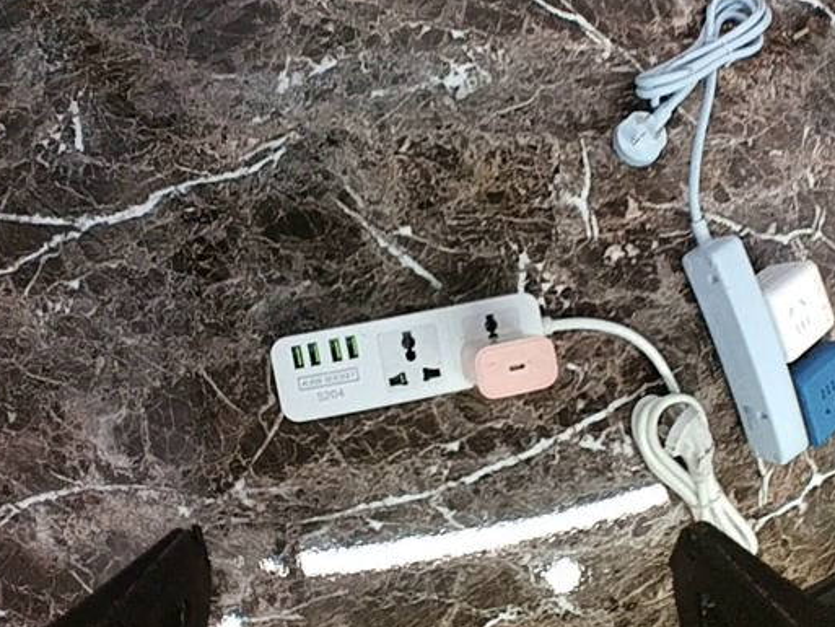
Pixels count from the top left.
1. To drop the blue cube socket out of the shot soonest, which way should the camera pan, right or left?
left
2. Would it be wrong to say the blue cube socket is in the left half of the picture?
yes
